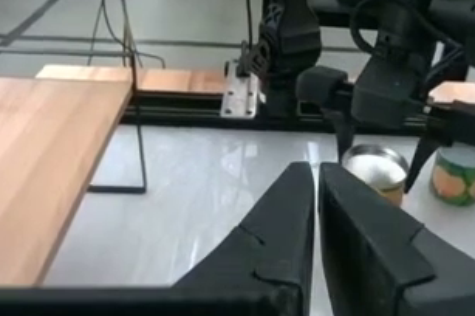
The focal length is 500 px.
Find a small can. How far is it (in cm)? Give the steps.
Location: (378, 166)
Opposite edges: (353, 147), (403, 184)
Size in pixels = √((403 - 353)² + (184 - 147)²) = 62 px
Physical size ≈ 6.2 cm
Depth = focal length × physical size / size in pixels = 500 × 6.2 / 62 = 50.0 cm
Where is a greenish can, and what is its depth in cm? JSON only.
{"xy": [460, 169], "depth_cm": 57.9}
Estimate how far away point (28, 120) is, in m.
0.455
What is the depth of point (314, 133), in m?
0.721
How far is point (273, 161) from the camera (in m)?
0.658
